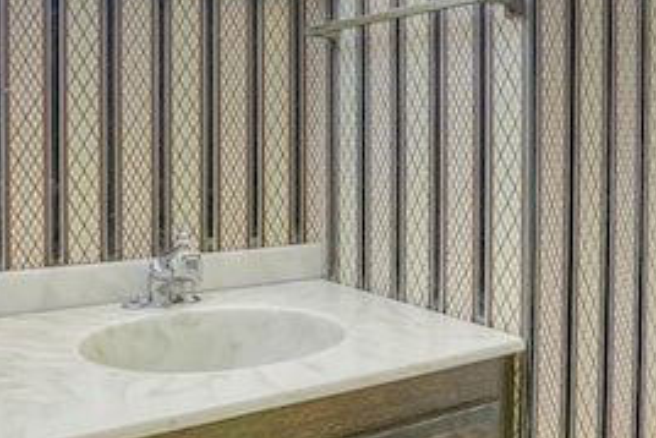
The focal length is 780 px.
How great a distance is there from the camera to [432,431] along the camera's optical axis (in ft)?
3.68

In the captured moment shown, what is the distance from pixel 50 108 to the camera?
1.29m

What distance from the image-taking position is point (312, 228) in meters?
1.62

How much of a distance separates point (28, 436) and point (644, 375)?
1.12 metres

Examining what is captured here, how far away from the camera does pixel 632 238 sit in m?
1.44

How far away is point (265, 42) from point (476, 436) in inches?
32.1

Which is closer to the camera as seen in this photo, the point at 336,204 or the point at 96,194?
the point at 96,194

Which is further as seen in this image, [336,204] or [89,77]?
[336,204]

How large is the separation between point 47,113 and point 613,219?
3.23 feet

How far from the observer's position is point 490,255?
1.29 meters

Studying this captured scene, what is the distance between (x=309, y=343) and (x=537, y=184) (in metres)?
0.45

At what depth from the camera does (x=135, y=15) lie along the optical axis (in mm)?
1370

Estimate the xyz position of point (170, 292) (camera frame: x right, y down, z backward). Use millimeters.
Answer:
(-276, 124, -1360)

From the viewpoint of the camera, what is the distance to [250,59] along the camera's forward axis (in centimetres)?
151

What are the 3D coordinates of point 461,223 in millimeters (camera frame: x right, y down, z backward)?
(219, 4, -1337)

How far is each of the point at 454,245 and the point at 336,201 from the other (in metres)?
0.32

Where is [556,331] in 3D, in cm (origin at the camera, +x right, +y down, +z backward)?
(36, 17, -131)

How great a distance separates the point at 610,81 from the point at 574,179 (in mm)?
199

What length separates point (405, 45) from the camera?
1.41 m

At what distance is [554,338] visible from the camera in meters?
1.30
